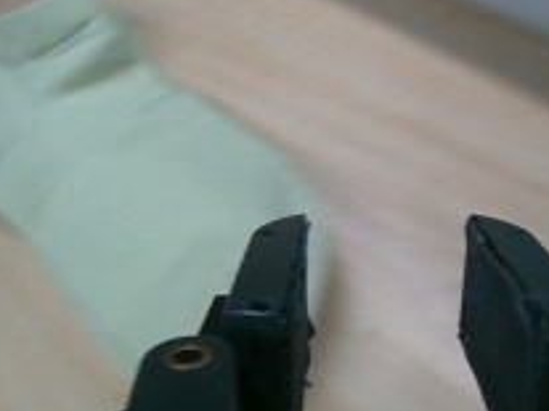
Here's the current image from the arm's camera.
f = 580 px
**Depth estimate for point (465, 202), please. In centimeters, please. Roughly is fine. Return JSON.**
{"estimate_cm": 18}

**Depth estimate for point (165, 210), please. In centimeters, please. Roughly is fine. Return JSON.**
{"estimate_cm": 20}

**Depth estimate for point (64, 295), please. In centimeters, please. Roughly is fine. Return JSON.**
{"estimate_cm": 20}

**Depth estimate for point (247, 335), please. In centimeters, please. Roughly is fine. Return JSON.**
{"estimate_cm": 7}

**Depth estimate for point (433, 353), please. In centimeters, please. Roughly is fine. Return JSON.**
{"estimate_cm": 16}

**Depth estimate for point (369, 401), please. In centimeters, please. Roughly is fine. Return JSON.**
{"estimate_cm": 16}

